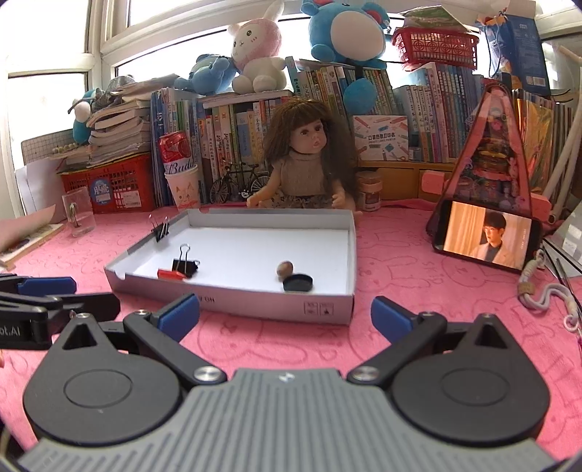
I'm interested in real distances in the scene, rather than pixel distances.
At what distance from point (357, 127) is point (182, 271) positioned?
43.0cm

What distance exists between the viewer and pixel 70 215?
475 mm

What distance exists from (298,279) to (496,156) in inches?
13.05

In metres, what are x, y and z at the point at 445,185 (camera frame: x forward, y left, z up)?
(0.381, -0.255, 0.074)

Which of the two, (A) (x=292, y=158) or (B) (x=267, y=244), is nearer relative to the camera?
(B) (x=267, y=244)

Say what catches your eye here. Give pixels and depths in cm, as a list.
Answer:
- nut [284, 269]: 31.7 cm

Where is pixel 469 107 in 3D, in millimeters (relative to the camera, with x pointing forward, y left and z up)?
(472, -416, 286)

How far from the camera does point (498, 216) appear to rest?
0.957ft

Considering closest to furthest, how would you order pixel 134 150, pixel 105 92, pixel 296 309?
pixel 296 309 < pixel 134 150 < pixel 105 92

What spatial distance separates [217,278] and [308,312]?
13.7 cm

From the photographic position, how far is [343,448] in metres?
0.034

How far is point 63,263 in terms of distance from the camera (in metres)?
0.375

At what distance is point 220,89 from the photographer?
2.012 ft

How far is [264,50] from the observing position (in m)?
0.560

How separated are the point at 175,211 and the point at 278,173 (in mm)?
268

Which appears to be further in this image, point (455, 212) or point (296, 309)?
point (455, 212)

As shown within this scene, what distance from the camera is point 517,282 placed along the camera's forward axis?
0.252 metres

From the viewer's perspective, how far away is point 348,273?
30.9cm
